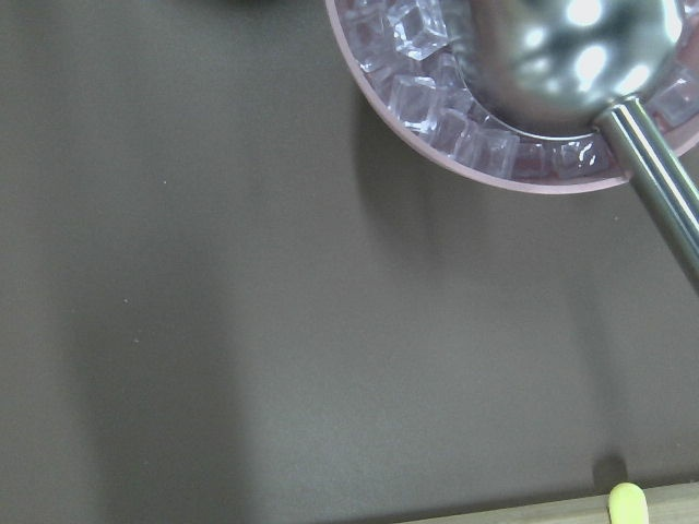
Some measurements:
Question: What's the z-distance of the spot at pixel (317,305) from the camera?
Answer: 0.309 m

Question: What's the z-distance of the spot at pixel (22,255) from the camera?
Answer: 0.302 m

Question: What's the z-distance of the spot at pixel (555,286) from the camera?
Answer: 0.314 m

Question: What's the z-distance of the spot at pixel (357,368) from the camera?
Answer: 0.311 m

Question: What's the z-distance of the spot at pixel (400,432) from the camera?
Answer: 0.312 m

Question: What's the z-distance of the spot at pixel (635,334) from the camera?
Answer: 0.317 m

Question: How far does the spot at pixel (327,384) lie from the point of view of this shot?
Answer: 0.310 m

